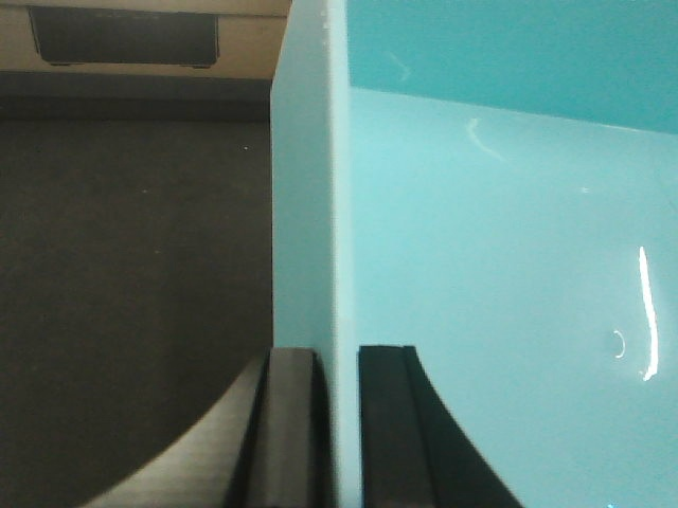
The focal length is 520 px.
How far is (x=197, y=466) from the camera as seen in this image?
74 mm

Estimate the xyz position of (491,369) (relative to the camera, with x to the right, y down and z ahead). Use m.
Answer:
(0.068, 0.058, 0.219)

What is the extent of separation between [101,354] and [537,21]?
1.595 feet

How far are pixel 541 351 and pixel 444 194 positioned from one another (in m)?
0.08

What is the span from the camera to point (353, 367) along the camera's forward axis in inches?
3.71

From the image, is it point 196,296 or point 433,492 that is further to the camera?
point 196,296

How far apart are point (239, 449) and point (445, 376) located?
0.15m

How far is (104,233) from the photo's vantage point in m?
0.64

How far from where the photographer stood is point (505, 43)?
22.6 centimetres

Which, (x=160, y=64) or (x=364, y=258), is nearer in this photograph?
(x=364, y=258)

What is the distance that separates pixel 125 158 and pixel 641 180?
2.076ft

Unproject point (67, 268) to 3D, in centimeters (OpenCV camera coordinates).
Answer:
(-29.0, 4.2, 59.1)

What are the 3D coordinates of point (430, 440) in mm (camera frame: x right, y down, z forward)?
(16, 31, 79)

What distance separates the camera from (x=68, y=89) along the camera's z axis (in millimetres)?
714

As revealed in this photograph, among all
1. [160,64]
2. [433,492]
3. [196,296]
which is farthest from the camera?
[160,64]

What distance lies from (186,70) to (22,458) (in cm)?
51.3

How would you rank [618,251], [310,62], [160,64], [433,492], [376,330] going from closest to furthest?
[433,492] → [310,62] → [376,330] → [618,251] → [160,64]

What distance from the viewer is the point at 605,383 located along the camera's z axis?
9.01 inches

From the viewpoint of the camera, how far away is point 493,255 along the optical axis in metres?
0.23

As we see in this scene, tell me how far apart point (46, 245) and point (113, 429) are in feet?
0.80

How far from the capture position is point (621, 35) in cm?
23.0

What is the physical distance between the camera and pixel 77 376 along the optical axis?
50.8 cm

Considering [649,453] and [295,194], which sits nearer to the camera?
[295,194]
